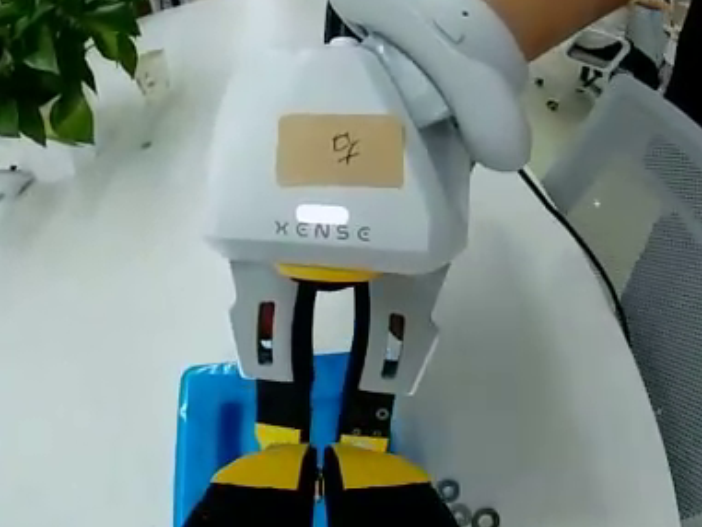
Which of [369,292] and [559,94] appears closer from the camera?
[369,292]

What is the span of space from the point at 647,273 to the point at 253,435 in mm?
383

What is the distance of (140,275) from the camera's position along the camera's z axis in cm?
33.5

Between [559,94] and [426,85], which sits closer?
[426,85]

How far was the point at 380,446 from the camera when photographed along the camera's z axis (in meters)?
0.157

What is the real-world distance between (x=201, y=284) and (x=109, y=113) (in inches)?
19.77

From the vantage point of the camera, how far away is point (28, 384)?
25.6cm

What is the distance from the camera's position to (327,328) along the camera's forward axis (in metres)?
0.295

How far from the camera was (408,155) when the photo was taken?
7.9cm

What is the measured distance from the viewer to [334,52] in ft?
0.267

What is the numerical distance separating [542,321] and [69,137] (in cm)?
53.9

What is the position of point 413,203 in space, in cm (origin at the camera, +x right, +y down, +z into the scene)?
(1.3, -1.2, 7.9)

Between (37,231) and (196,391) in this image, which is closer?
(196,391)

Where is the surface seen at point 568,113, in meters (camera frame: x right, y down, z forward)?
(1.252, -0.849, 1.856)

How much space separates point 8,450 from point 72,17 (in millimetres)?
466

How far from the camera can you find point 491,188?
391 mm

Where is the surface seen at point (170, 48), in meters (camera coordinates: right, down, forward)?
(-0.441, -0.545, 0.796)

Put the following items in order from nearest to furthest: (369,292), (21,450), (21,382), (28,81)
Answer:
(369,292), (21,450), (21,382), (28,81)

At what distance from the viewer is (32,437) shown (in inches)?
8.83

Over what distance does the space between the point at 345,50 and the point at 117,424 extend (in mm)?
295

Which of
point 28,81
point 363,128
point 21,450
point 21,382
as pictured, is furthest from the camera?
point 28,81

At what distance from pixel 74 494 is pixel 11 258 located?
0.334 metres

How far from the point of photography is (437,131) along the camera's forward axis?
95 mm
